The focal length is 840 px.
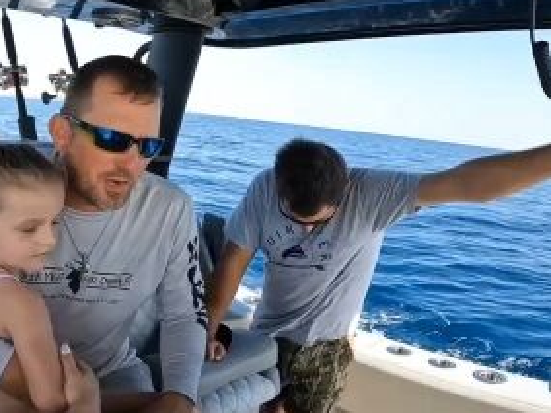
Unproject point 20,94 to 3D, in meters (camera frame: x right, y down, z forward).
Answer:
(-0.98, -0.43, 3.14)

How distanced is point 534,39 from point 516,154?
82 centimetres

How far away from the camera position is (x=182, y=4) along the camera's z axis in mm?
2784

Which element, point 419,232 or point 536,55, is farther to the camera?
point 419,232

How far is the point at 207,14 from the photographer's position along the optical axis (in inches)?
117

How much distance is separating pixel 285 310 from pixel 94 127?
128 centimetres

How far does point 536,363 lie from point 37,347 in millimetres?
4802

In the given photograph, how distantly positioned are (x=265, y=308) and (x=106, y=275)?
1.10 metres

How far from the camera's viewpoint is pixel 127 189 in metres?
1.94

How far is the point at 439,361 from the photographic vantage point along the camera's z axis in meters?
3.88

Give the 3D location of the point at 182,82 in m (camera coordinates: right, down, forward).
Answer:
(-0.38, -0.51, 3.39)

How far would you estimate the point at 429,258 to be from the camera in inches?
406

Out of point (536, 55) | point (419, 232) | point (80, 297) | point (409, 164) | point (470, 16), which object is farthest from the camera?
point (409, 164)

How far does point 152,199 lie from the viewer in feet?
6.76

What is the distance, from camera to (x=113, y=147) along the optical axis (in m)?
1.85

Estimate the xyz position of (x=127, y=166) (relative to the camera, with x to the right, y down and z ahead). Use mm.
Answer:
(-338, -91, 1887)

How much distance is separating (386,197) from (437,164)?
22.4m

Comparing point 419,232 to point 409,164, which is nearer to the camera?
point 419,232

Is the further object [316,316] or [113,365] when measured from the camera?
[316,316]

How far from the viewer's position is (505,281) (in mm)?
9298

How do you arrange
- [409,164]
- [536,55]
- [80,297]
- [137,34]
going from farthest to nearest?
[409,164] → [137,34] → [80,297] → [536,55]

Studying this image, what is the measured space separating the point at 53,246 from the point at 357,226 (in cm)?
125

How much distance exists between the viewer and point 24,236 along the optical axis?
1.67 m
